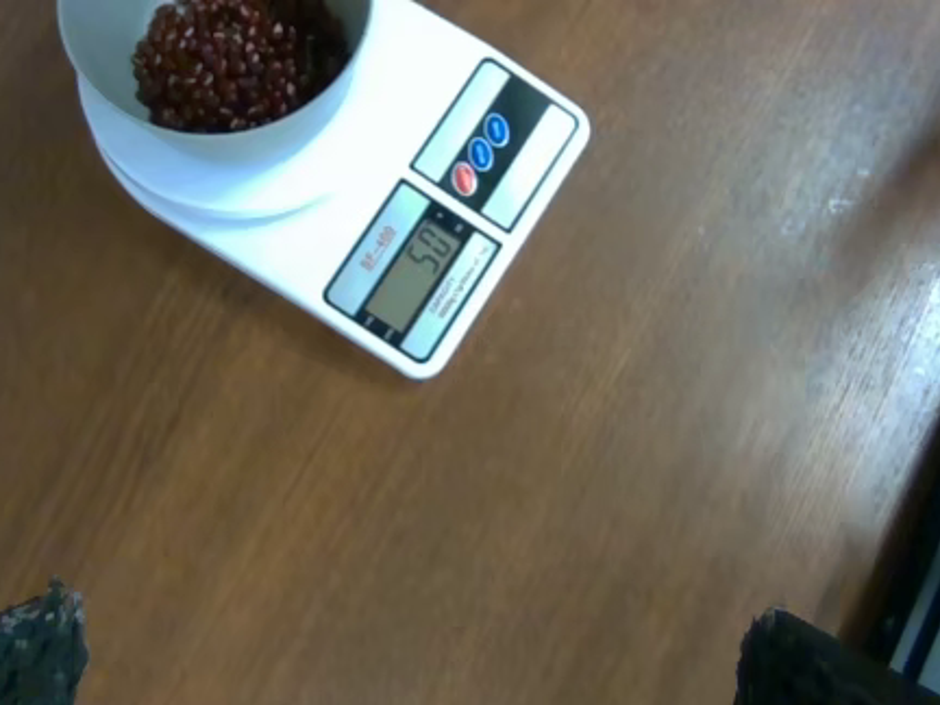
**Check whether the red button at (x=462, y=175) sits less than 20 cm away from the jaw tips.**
no

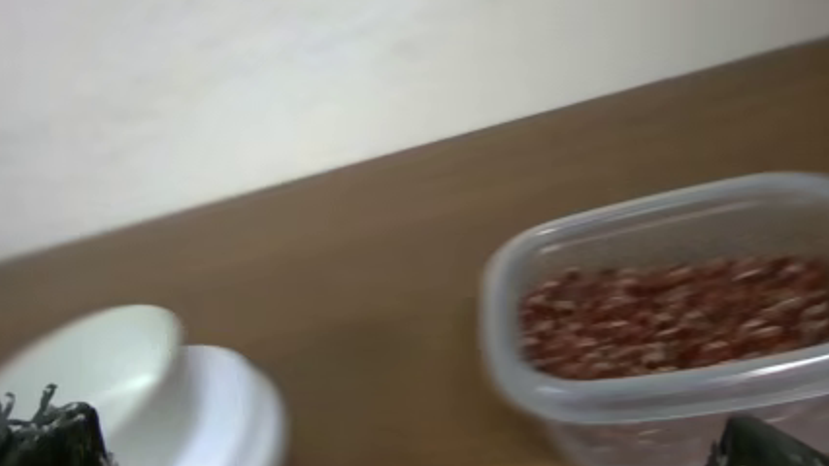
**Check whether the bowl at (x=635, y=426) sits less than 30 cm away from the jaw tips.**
yes

